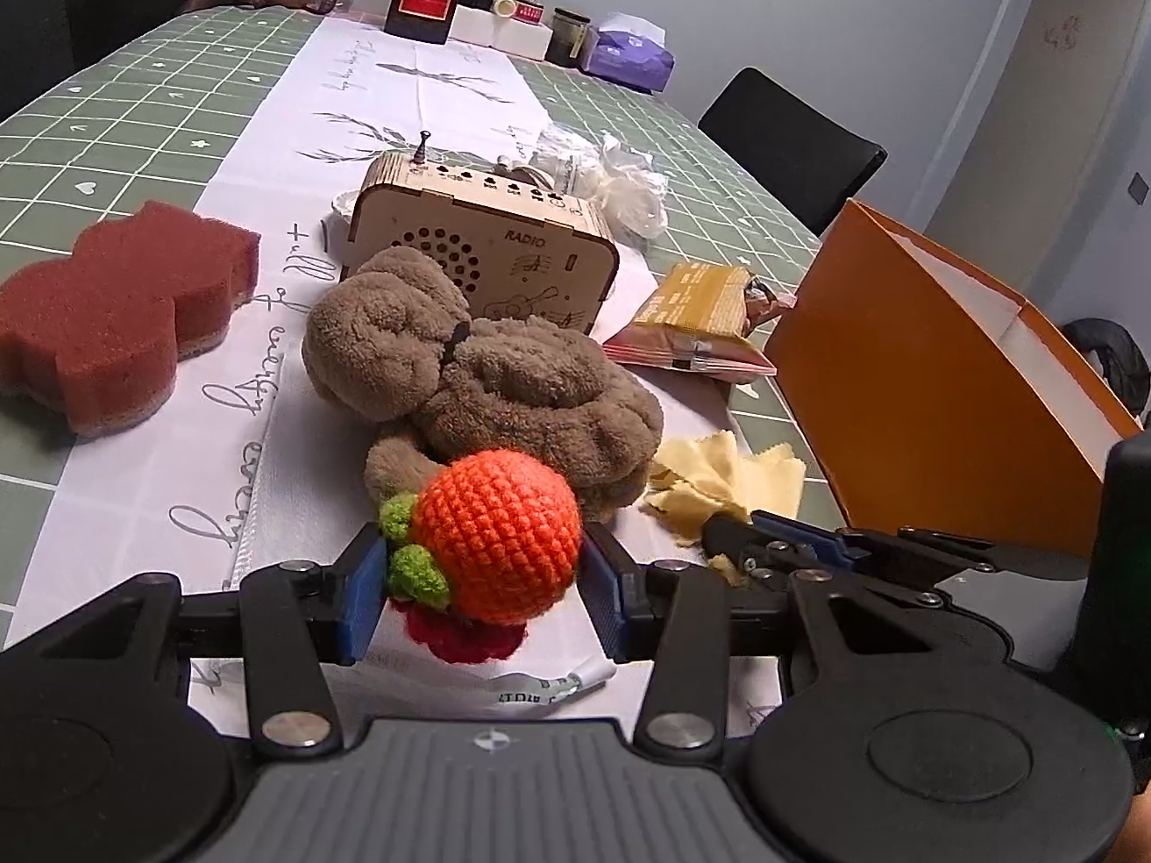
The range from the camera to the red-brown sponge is 0.194 m.
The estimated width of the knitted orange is 0.032 m.
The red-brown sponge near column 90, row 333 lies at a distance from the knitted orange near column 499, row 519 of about 0.159 m.
